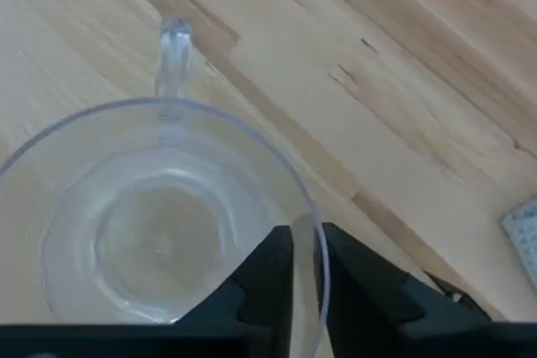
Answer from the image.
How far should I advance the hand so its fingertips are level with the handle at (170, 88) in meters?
0.083 m.
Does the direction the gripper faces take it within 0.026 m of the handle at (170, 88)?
No.
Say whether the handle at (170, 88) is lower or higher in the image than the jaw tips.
Higher.
